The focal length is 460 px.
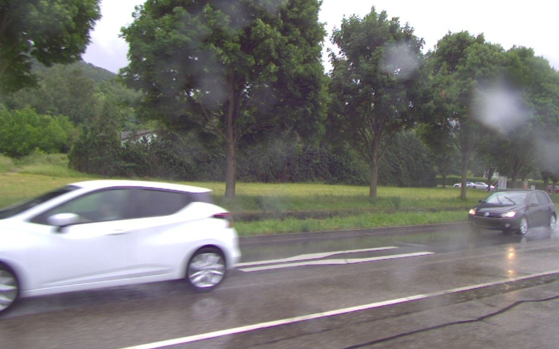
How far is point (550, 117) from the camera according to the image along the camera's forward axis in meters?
33.5

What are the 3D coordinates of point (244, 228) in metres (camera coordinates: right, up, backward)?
(-0.50, -0.74, -6.54)

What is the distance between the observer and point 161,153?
4820 cm

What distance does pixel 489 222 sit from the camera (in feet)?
51.6

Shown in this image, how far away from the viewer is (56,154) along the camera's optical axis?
5080 cm

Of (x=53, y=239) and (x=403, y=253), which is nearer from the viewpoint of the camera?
(x=53, y=239)

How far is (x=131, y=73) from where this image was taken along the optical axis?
1920 centimetres

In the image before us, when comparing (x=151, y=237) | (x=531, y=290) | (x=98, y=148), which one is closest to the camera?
(x=151, y=237)

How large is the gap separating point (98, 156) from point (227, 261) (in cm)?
4002

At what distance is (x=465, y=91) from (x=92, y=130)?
32.4 meters

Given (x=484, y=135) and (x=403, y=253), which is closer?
(x=403, y=253)

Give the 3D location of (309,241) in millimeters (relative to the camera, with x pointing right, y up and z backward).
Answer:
(858, -1879, -13181)

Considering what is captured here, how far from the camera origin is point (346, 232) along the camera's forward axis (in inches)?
546

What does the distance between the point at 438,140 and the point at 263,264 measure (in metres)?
28.7

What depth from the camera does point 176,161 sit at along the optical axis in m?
48.8

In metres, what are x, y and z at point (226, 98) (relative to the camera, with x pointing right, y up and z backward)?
(-2.29, 3.14, -19.66)

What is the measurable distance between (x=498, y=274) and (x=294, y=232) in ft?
18.7

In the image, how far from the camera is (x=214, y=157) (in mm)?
52655

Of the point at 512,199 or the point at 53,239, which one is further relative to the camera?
the point at 512,199

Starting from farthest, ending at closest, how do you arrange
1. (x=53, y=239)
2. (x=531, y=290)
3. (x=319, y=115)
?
(x=319, y=115)
(x=531, y=290)
(x=53, y=239)

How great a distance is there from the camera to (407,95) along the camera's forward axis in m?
22.9

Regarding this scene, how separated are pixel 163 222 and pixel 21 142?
192 feet

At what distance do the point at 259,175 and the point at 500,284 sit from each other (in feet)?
167
